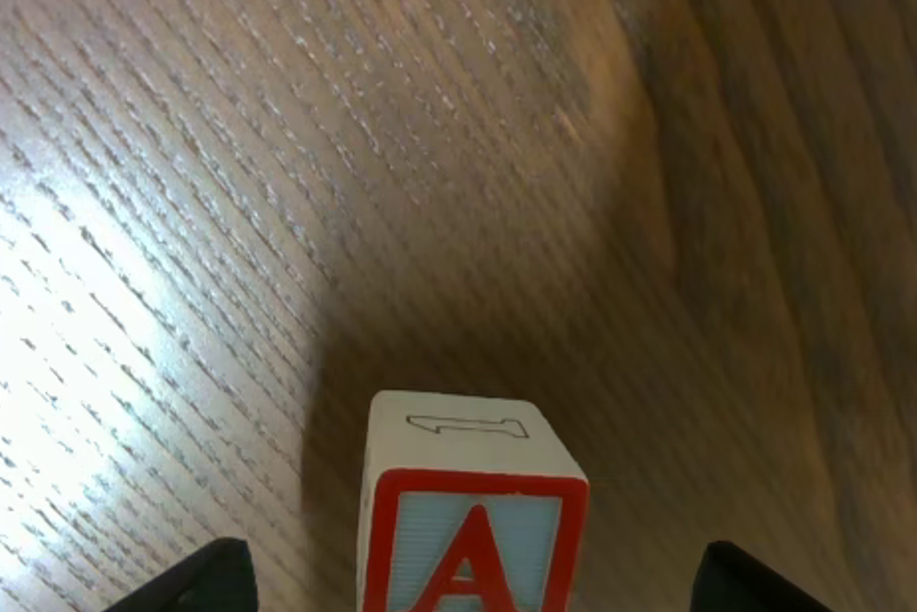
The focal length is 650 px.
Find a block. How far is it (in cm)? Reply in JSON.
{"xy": [474, 482], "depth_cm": 8.7}
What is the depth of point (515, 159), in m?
0.106
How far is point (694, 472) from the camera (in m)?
0.129
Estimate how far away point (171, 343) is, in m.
0.105
